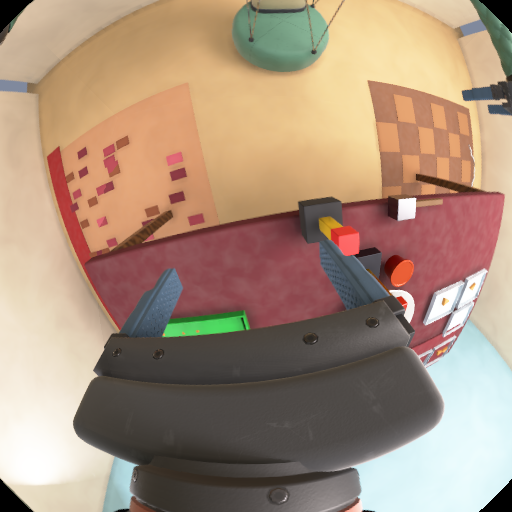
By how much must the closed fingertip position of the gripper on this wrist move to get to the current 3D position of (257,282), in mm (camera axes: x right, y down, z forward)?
(11, 67, 421)

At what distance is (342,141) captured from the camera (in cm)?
102.0

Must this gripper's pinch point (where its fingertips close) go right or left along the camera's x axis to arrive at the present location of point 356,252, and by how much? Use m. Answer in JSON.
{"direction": "right", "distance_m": 0.182}

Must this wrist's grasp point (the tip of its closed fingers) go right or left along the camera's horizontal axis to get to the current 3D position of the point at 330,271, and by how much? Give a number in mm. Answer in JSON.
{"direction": "right", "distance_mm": 55}

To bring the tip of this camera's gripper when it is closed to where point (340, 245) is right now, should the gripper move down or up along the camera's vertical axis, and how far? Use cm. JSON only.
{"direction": "up", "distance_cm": 2.5}

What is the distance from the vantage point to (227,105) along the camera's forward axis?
0.92m

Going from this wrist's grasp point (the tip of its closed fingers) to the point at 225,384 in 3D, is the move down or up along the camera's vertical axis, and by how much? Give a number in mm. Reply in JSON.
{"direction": "down", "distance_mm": 28}

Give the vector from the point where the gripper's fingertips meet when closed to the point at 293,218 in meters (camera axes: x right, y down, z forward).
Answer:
(0.100, -0.101, 0.343)

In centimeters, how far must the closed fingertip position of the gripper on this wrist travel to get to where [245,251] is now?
38.0

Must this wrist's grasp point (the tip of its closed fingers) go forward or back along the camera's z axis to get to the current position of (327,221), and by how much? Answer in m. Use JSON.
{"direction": "forward", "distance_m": 0.251}

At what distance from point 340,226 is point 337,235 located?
0.06m

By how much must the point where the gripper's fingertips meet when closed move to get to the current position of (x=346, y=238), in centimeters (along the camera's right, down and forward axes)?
(15.7, -3.7, 16.4)

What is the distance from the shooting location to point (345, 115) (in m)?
0.94

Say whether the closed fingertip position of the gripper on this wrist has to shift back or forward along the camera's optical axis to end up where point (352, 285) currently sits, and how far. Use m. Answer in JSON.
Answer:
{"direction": "back", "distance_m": 0.059}

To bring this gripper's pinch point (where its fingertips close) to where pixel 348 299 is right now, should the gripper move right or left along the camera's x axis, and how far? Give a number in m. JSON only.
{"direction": "right", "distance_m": 0.057}

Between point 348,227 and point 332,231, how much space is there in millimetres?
33

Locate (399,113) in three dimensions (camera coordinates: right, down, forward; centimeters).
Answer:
(96.2, -95.5, 89.3)

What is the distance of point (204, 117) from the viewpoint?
0.95m

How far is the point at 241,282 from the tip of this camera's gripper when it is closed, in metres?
0.43

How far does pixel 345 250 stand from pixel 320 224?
11.9 centimetres
